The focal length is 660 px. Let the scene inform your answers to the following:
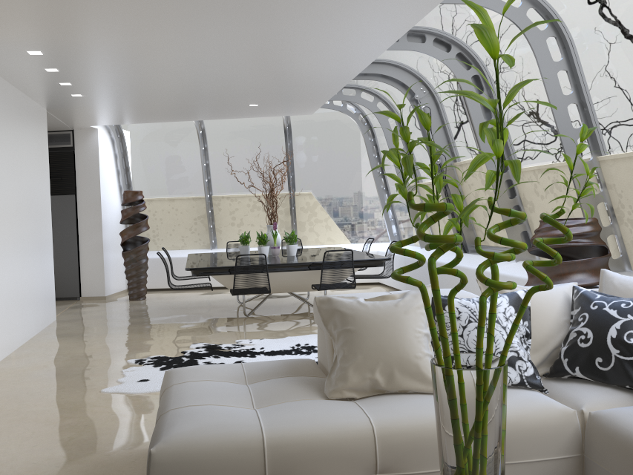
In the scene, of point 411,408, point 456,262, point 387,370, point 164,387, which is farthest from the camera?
point 164,387

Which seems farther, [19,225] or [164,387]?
[19,225]

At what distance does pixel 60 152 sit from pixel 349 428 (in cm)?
973

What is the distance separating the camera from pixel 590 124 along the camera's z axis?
18.6 ft

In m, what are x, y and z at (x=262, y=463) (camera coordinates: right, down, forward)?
(-0.22, 0.90, 2.63)

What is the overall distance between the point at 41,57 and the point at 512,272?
16.8 feet

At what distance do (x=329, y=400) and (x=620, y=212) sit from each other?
12.1 ft

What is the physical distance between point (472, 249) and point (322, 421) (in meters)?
6.31

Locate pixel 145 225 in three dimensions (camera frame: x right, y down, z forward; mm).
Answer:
(-2831, -203, 10846)

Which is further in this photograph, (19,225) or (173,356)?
(19,225)

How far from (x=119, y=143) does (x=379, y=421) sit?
33.6 ft

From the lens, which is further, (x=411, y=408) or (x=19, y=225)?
(x=19, y=225)

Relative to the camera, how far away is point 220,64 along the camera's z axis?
6679 mm

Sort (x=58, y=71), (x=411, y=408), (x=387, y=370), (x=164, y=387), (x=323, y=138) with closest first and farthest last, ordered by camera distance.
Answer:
(x=411, y=408) → (x=387, y=370) → (x=164, y=387) → (x=58, y=71) → (x=323, y=138)

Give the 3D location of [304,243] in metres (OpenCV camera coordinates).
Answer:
(-0.22, 0.10, 12.35)

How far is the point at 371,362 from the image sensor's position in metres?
3.11

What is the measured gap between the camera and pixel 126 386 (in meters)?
5.29

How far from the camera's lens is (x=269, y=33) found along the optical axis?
5.60 meters

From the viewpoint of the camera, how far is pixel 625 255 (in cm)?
578

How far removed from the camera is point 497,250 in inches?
315

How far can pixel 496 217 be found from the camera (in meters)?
7.94

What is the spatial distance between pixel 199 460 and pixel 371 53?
191 inches

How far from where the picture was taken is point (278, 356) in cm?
619
